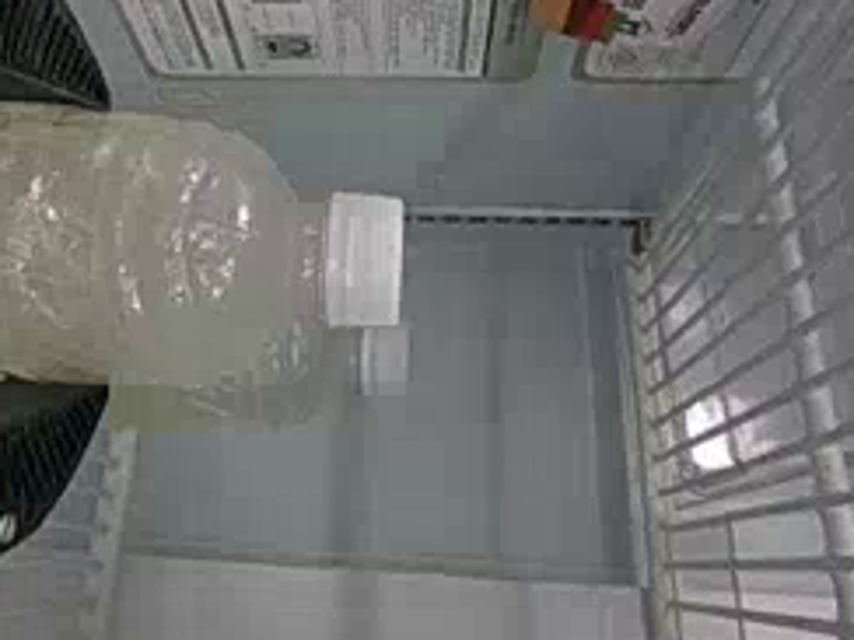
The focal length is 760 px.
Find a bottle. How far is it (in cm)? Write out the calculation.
Position in the image: (43, 243)
Opposite edges: (40, 381), (77, 114)
Size in the image = √((77 - 40)² + (381 - 114)²) = 270 px
Actual size ≈ 6.3 cm
Depth = focal length · actual size / size in the image = 760 · 6.3 / 270 = 17.7 cm
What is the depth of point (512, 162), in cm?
37.6
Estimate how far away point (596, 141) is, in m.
0.35
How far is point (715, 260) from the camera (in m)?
0.34
